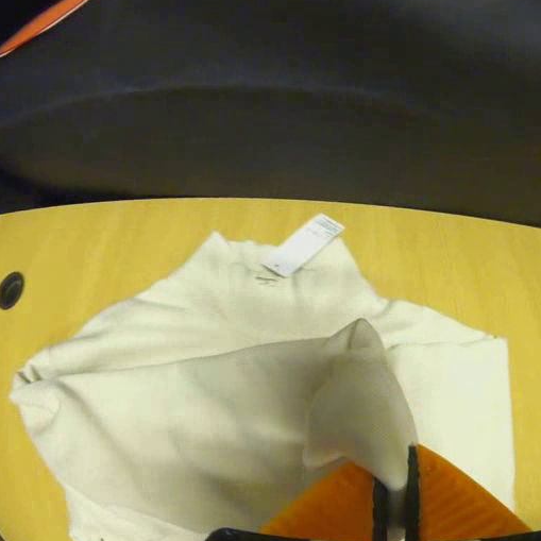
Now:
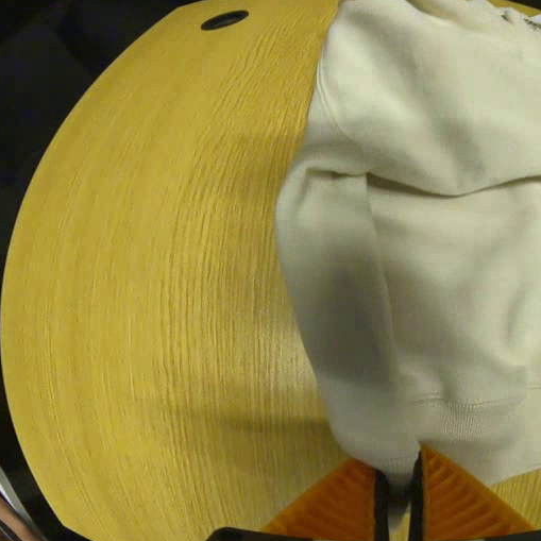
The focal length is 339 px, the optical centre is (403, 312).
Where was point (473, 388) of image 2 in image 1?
out of view
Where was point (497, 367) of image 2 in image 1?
out of view
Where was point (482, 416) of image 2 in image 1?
out of view
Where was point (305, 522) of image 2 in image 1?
on the gripper
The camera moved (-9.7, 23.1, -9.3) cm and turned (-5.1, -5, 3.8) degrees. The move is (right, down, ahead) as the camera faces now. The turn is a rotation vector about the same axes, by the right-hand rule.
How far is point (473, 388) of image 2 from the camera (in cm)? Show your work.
Match in image 1: out of view, so can't triangulate
Estimated depth ≈ 14.5 cm
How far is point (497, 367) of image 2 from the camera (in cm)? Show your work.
Match in image 1: out of view, so can't triangulate
Estimated depth ≈ 14.6 cm
